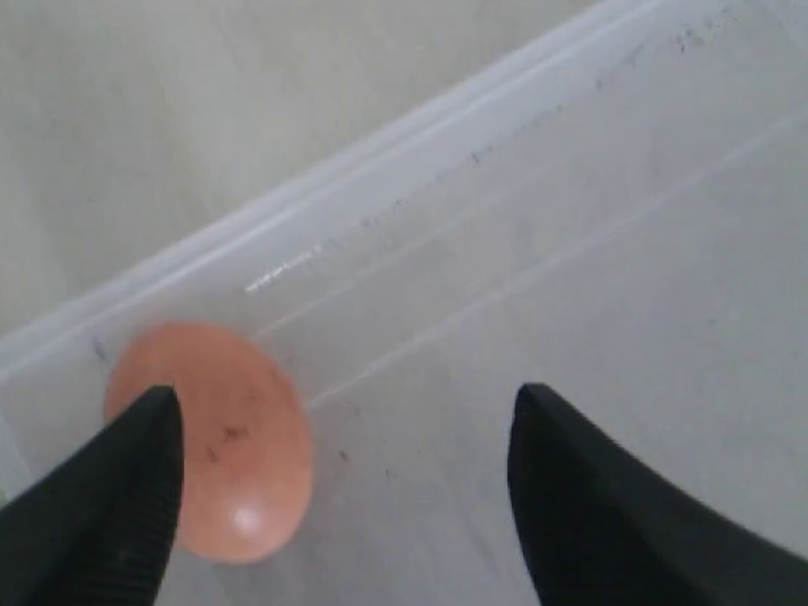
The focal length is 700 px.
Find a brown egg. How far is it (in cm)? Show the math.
Location: (248, 447)
Edge pixels: (157, 330), (283, 544)
Span in pixels = sqrt((283 - 157)**2 + (544 - 330)**2) = 248 px
Physical span ~ 5.3 cm
Depth = focal length * physical span / span in pixels = 700 * 5.3 / 248 = 15.0 cm
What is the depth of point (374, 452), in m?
0.185
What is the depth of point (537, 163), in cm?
19.9
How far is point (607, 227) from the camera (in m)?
0.196
